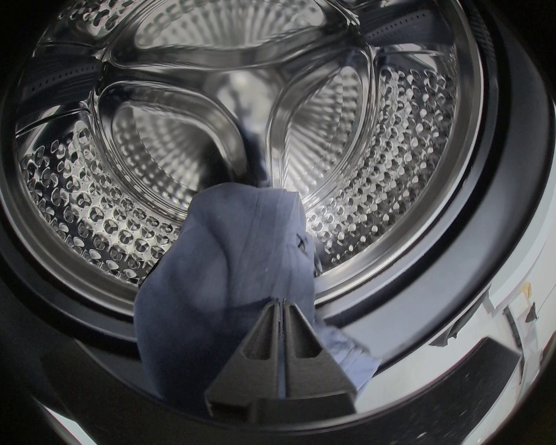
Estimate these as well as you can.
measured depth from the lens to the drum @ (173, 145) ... 7.5 in.
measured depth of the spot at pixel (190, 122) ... 6.8 in.
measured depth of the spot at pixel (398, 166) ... 7.3 in.
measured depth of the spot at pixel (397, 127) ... 6.8 in.
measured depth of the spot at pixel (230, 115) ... 6.9 in.
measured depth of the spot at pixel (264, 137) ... 8.1 in.
